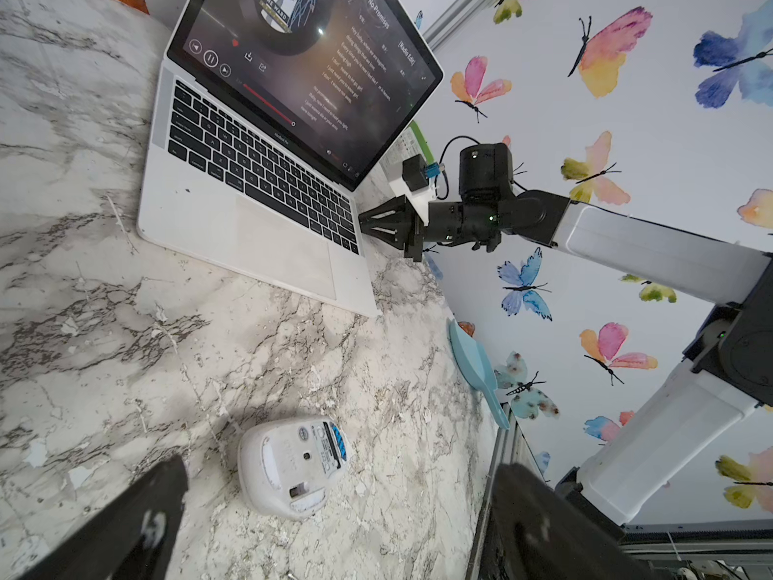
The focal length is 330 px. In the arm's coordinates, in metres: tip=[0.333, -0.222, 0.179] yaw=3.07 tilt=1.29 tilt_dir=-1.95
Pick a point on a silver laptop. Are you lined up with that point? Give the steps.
Silver laptop: pixel (299, 78)
Where the gripper would land if lowered vertically: (126, 529)
Gap right in the picture ≈ 0.003 m
Gap up in the picture ≈ 0.412 m
Picture right, in the arm's axes = (cos(yaw), sin(yaw)) = (cos(3.07), sin(3.07)) = (-0.997, 0.072)
Picture up, in the arm's axes = (-sin(yaw), cos(yaw)) = (-0.072, -0.997)
Move = gap right × picture right + gap up × picture up = 0.003 × (-0.997, 0.072) + 0.412 × (-0.072, -0.997) = (-0.033, -0.411) m
Goal = tip + move = (0.333, -0.222) + (-0.033, -0.411) = (0.300, -0.633) m
Distance to move = √((-0.033)² + (-0.411)²) = 0.412 m
Lined up (within 0.02 m)? 0.412 ≥ 0.02, so no
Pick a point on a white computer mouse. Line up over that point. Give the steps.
White computer mouse: pixel (292, 452)
Where the gripper would land if lowered vertically: (126, 529)
Gap right in the picture ≈ 0.088 m
Gap up in the picture ≈ 0.048 m
Picture right, in the arm's axes = (cos(yaw), sin(yaw)) = (cos(3.07), sin(3.07)) = (-0.997, 0.072)
Picture up, in the arm's axes = (-sin(yaw), cos(yaw)) = (-0.072, -0.997)
Move = gap right × picture right + gap up × picture up = 0.088 × (-0.997, 0.072) + 0.048 × (-0.072, -0.997) = (-0.091, -0.042) m
Goal = tip + move = (0.333, -0.222) + (-0.091, -0.042) = (0.242, -0.264) m
Distance to move = √((-0.091)² + (-0.042)²) = 0.100 m
Lined up before moving (within 0.02 m)? 0.100 ≥ 0.02, so no
